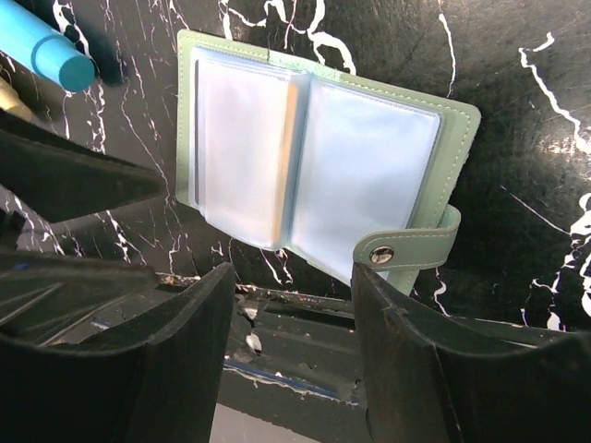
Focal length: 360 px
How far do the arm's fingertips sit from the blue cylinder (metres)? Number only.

0.219

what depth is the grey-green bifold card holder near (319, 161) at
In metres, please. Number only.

0.174

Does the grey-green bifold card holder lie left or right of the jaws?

right

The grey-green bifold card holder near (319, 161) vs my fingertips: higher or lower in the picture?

higher

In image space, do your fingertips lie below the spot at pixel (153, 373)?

no

